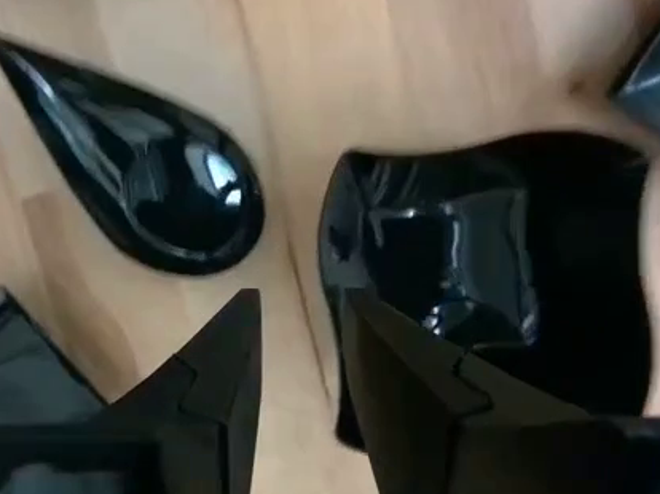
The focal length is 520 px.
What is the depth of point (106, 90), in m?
0.150
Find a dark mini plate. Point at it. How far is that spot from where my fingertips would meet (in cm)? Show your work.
Where the fingertips would meet: at (314, 316), depth ≈ 10.9 cm
Dark mini plate: at (483, 233), depth ≈ 16.6 cm
Ahead = object depth − fingertip depth = 16.6 − 10.9 = 5.7 cm
Right of the fingertips ≈ 6.0 cm
Down from the fingertips ≈ -1.7 cm
Distance = √(ahead² + right² + down²) = √(5.7² + 6.0² + (-1.7)²) = 8.4 cm
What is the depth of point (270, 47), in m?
0.165
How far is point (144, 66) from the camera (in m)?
0.166
